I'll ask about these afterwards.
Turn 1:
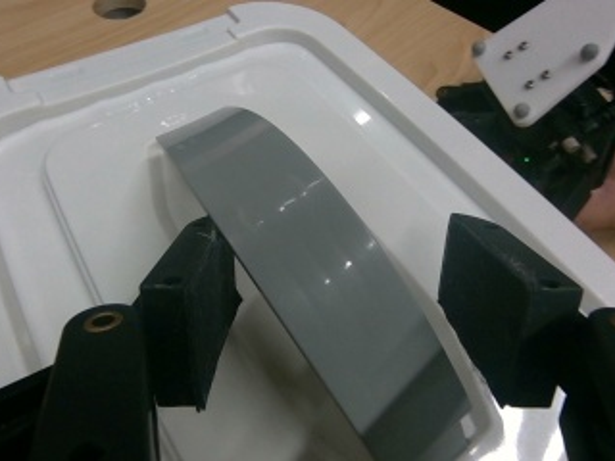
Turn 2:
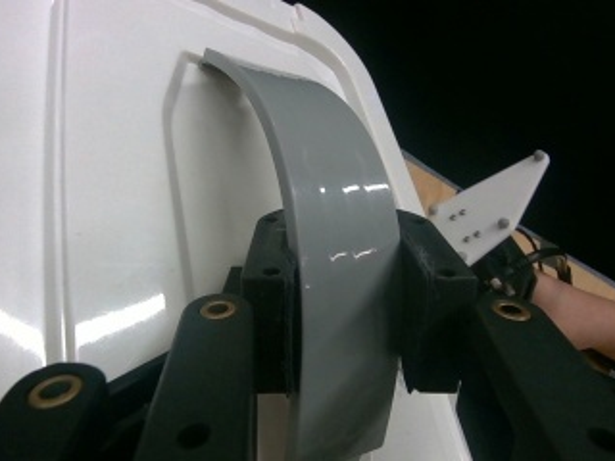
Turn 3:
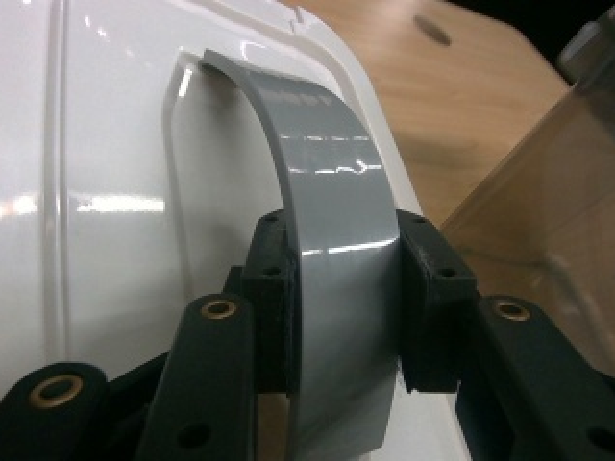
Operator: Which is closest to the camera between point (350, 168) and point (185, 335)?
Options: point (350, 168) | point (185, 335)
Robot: point (185, 335)
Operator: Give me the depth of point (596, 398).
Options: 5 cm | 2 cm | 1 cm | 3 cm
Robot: 5 cm
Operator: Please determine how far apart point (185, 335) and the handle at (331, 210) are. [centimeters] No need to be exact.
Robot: 4 cm
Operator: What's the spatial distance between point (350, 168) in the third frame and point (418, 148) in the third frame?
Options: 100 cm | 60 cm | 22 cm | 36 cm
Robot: 22 cm
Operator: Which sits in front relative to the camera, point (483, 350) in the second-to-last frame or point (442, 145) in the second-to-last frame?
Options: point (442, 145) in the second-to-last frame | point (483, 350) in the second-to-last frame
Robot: point (483, 350) in the second-to-last frame
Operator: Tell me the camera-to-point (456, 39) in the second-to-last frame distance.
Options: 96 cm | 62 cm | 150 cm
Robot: 62 cm
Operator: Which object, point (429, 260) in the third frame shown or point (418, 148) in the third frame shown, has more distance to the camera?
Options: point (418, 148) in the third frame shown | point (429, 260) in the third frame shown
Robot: point (418, 148) in the third frame shown
